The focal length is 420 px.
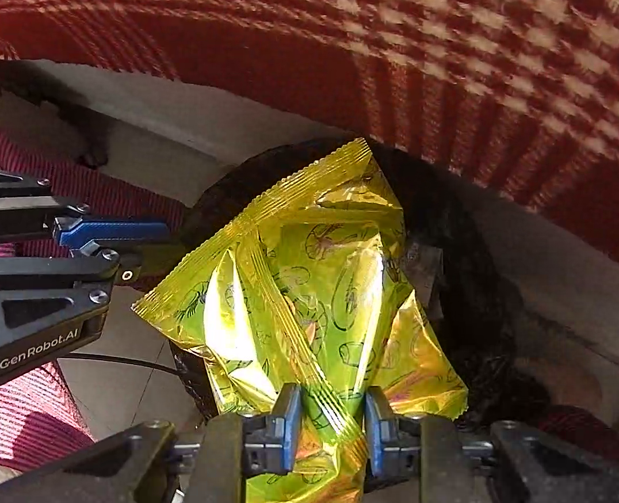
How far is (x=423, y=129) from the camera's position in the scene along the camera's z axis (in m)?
0.164

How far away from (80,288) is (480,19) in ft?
0.495

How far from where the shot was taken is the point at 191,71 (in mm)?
216

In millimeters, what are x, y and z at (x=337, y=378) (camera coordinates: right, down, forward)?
(9, 41, 136)

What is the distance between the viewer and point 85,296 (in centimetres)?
13.8

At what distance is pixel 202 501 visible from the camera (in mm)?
59

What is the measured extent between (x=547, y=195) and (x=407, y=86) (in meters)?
0.073

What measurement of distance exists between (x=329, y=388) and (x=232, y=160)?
636mm

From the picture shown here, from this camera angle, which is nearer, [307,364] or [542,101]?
[542,101]

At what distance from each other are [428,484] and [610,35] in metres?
0.096

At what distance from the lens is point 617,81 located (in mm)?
74

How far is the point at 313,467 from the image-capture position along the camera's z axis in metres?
0.124

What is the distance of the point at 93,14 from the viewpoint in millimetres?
184

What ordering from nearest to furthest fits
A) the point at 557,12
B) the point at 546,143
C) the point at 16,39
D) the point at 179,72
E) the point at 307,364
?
the point at 557,12 < the point at 546,143 < the point at 307,364 < the point at 179,72 < the point at 16,39

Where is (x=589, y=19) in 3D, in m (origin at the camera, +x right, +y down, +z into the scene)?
(0.056, -0.050, 0.065)

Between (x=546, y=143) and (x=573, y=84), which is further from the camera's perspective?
(x=546, y=143)

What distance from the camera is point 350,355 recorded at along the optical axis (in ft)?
0.454
